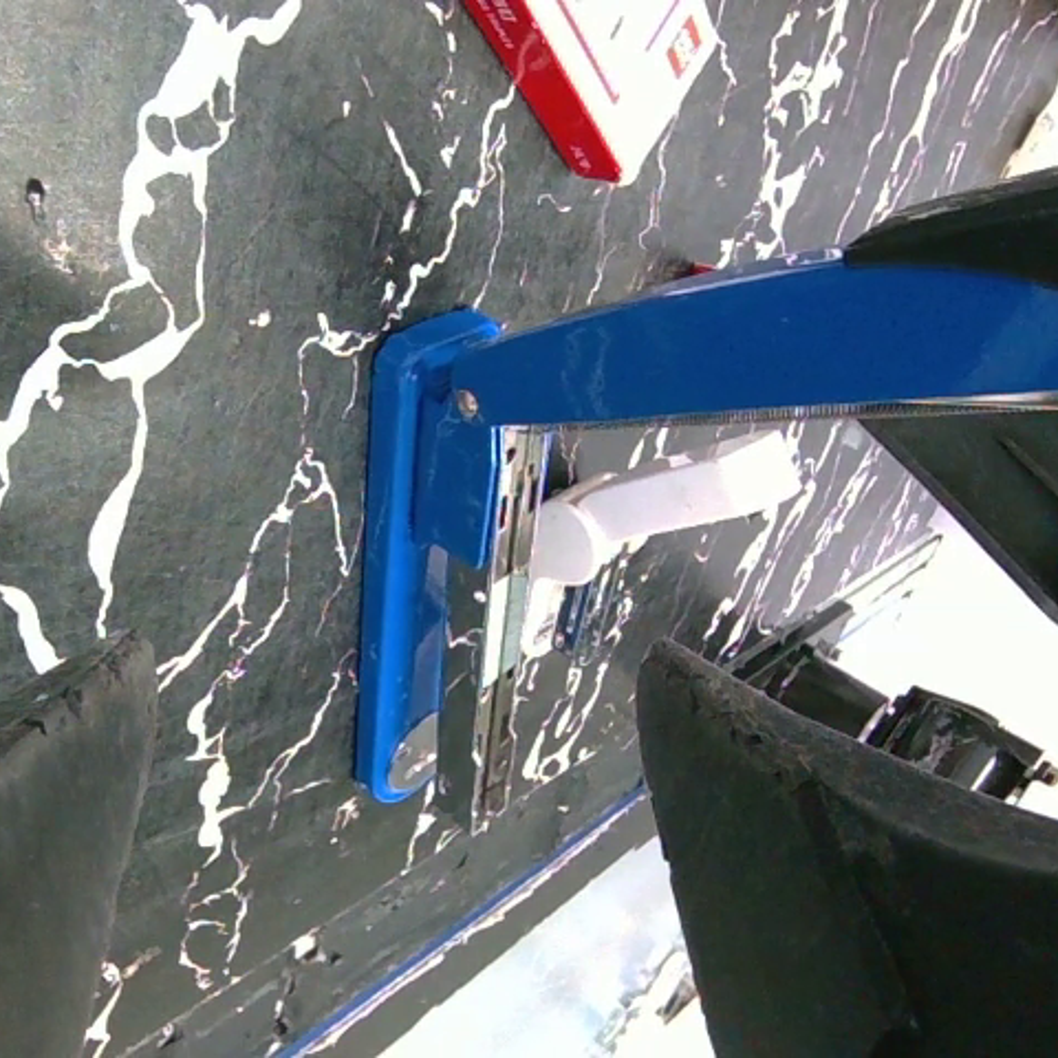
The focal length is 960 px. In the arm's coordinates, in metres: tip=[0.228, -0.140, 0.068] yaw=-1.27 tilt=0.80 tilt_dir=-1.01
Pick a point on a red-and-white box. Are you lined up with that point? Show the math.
Red-and-white box: at (602, 56)
Going straight down, the gripper lands at: (181, 494)
Gap right in the image ≈ 0.096 m
Gap up in the image ≈ 0.063 m
Image right, in the arm's axes = (cos(yaw), sin(yaw)) = (cos(-1.27), sin(-1.27)) = (0.296, -0.955)
Image up, in the arm's axes = (-sin(yaw), cos(yaw)) = (0.955, 0.296)
Move = gap right × image right + gap up × image up = 0.096 × (0.296, -0.955) + 0.063 × (0.955, 0.296) = (0.089, -0.073) m
New position = tip + move = (0.228, -0.140) + (0.089, -0.073) = (0.317, -0.213) m
Distance to move = √(0.089² + (-0.073)²) = 0.115 m
Lined up (within 0.02 m)? 0.115 ≥ 0.02, so no
